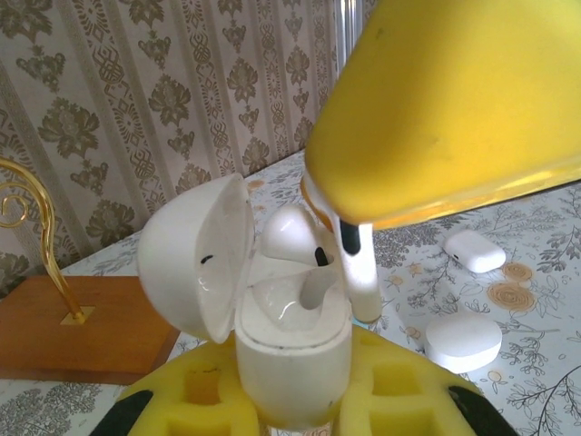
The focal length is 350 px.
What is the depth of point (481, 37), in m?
0.035
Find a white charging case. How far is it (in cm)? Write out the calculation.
Pixel: (463, 341)
Edges: (426, 353), (501, 330)
Size in pixels = √((501 - 426)² + (353 - 330)²) = 78 px
Actual size ≈ 6.0 cm
Distance from the camera = focal length · actual size / size in pixels = 350 · 6.0 / 78 = 26.9 cm
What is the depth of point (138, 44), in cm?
46.6
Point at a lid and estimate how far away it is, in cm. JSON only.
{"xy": [196, 241], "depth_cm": 5.6}
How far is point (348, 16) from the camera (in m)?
0.721
